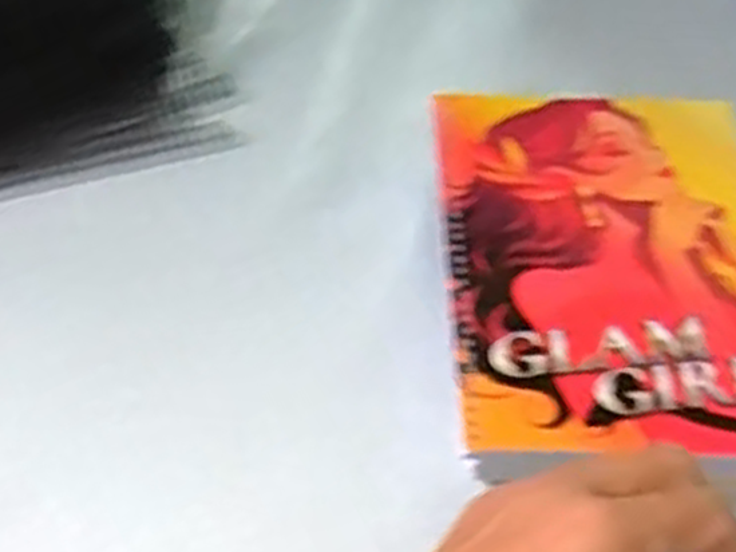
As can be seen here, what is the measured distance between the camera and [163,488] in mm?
434

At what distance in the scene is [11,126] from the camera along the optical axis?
0.54 m

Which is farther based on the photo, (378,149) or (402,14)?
(402,14)

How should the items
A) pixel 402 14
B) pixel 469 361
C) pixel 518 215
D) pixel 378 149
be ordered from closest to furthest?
pixel 469 361 → pixel 518 215 → pixel 378 149 → pixel 402 14

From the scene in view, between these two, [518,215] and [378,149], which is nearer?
[518,215]

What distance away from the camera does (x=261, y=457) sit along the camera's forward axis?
0.44 metres

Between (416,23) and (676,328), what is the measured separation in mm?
267

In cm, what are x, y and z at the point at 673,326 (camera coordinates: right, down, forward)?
(12.7, 2.2, 44.8)

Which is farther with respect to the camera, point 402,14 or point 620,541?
point 402,14

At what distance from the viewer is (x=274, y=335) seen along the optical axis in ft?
1.60

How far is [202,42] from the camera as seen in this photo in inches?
23.14

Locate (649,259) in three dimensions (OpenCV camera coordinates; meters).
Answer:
(0.122, -0.006, 0.469)

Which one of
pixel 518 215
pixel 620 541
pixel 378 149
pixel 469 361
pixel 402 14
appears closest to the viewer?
pixel 620 541

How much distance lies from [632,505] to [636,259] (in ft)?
0.64

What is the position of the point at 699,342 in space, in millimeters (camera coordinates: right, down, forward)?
(136, 28, 444)

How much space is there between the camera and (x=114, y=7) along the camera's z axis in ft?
1.88

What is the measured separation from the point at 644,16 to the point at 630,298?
0.28 meters

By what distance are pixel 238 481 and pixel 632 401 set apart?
0.538ft

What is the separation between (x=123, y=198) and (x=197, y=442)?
147 millimetres

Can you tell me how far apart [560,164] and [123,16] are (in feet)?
0.80

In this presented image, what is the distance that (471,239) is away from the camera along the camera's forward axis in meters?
0.47

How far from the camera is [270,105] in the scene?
587 millimetres

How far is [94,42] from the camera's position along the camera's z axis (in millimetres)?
559
